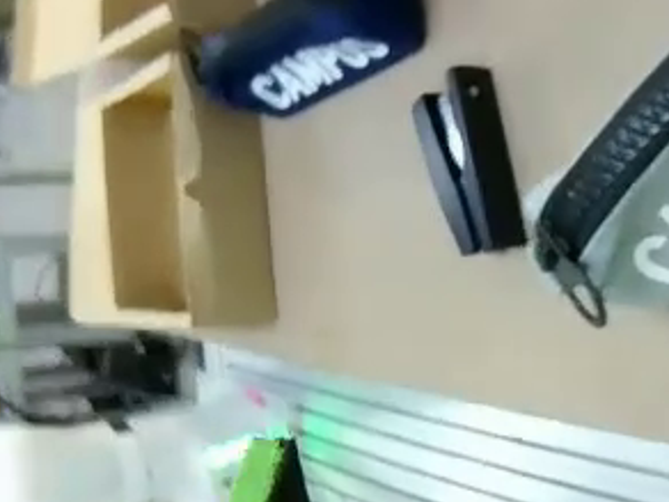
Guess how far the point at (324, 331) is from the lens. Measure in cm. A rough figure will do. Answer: Depth: 70 centimetres.
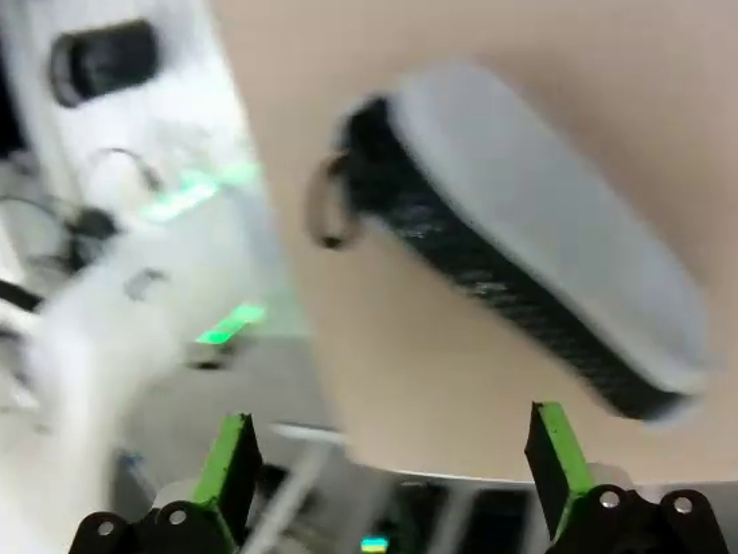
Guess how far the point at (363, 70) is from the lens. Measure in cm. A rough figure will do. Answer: Depth: 25 centimetres.
